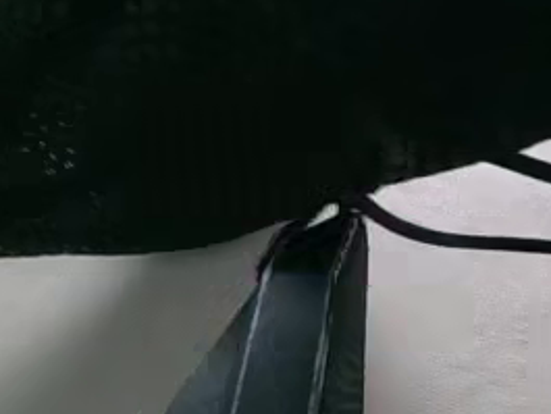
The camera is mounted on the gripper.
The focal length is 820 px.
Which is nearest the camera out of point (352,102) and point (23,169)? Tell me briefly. Of the two, point (352,102) and point (23,169), the one nearest the camera is point (352,102).
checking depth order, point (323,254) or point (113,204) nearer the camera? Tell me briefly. Between point (323,254) and point (113,204), the one that comes first in depth is point (323,254).
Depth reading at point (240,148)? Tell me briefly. The z-distance from the camera to point (240,148) is 9.9 cm.
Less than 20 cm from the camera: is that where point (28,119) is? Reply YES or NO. YES
